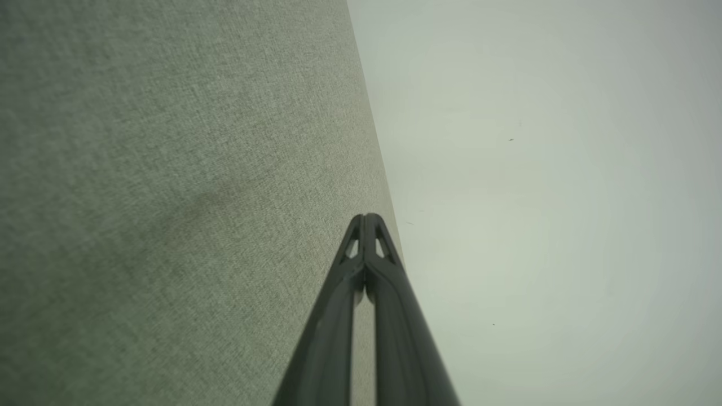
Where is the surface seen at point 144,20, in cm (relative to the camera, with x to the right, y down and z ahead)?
(-8.4, -7.7, 10.0)

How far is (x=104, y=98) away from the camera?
0.089 meters

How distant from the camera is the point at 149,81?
0.336 ft

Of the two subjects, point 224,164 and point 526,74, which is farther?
point 526,74

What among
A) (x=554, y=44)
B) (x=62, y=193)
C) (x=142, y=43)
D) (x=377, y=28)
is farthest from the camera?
(x=377, y=28)

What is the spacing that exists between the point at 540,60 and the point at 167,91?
18.94 inches

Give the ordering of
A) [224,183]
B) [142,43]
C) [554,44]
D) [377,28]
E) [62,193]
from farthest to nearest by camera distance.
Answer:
1. [377,28]
2. [554,44]
3. [224,183]
4. [142,43]
5. [62,193]

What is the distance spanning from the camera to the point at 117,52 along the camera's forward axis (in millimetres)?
92

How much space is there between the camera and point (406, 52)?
1.437 feet

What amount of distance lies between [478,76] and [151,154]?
0.457 metres

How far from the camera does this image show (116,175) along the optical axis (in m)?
0.092

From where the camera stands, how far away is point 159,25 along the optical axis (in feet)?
0.347

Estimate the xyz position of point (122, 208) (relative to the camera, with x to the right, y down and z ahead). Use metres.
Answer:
(-0.084, -0.003, 0.093)

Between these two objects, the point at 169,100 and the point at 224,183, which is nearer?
the point at 169,100

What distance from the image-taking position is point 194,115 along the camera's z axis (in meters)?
0.120

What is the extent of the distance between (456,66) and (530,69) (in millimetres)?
108

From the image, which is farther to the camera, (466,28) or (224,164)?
(466,28)

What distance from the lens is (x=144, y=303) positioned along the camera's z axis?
99 mm

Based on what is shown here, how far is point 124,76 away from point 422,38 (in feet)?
1.458

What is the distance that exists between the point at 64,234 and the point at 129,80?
0.192 ft

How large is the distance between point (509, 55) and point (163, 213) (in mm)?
485

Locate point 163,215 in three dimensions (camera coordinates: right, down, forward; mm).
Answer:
(-78, -1, 106)

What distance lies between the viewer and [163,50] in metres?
0.107
